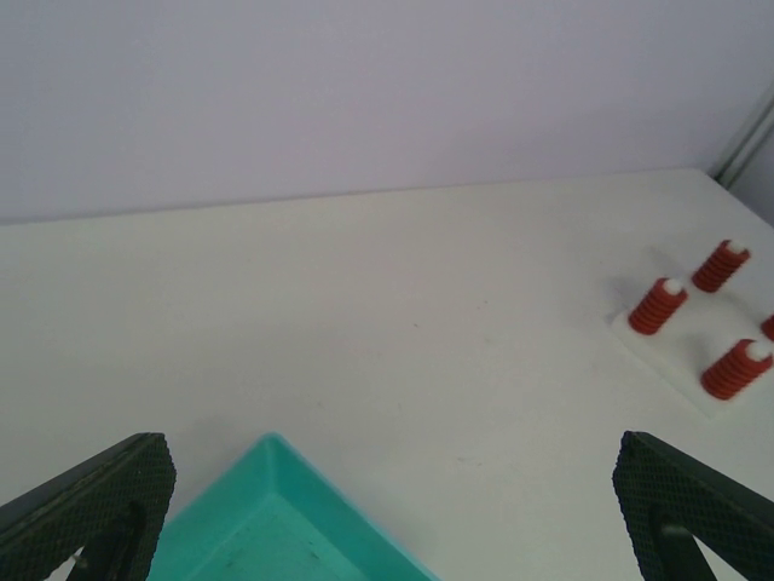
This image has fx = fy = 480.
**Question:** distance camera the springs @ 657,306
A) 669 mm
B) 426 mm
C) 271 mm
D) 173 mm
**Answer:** B

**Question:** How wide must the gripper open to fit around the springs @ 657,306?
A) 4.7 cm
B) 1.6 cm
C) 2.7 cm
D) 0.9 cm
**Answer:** C

